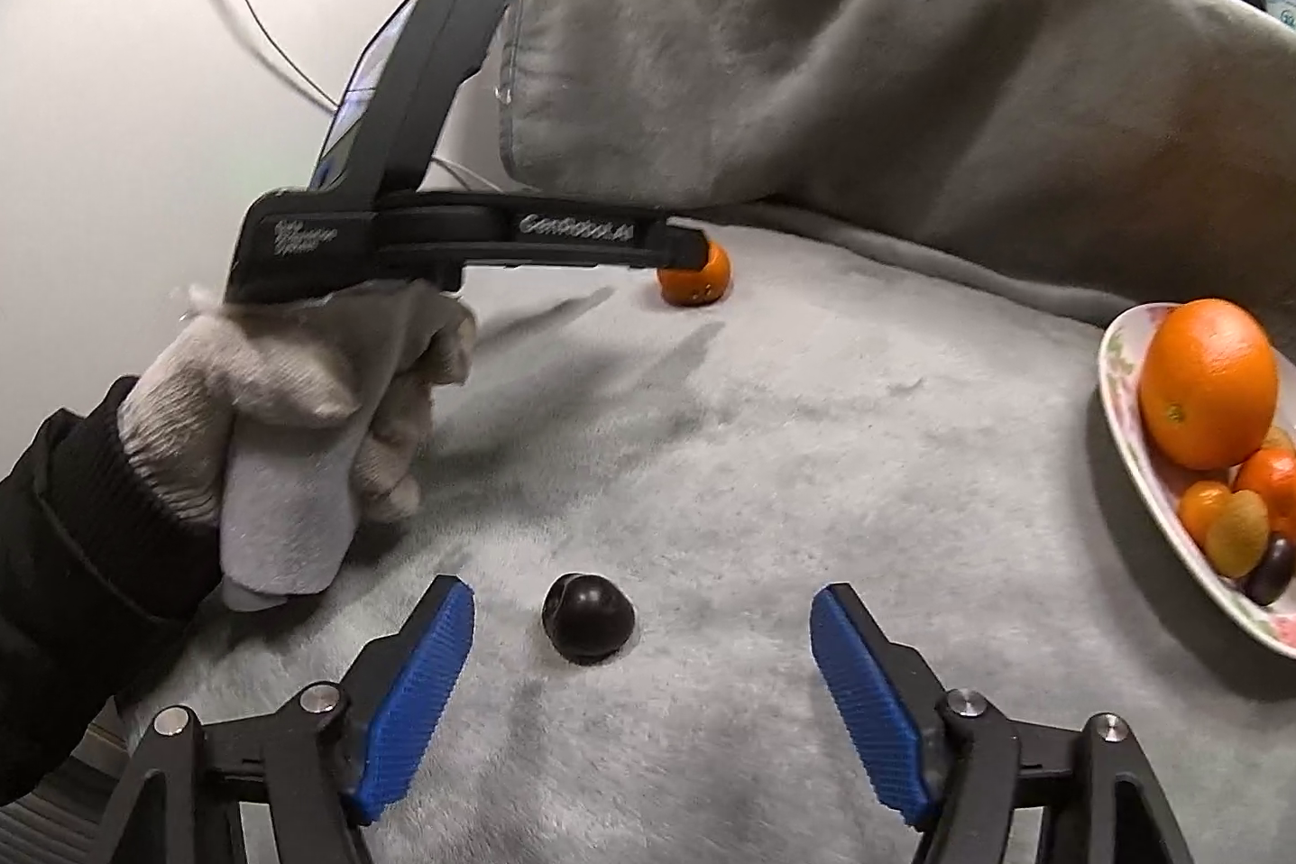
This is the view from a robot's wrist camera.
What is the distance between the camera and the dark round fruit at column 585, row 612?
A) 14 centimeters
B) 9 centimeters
A) 14 centimeters
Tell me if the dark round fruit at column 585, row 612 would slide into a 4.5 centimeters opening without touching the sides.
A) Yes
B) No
A) Yes
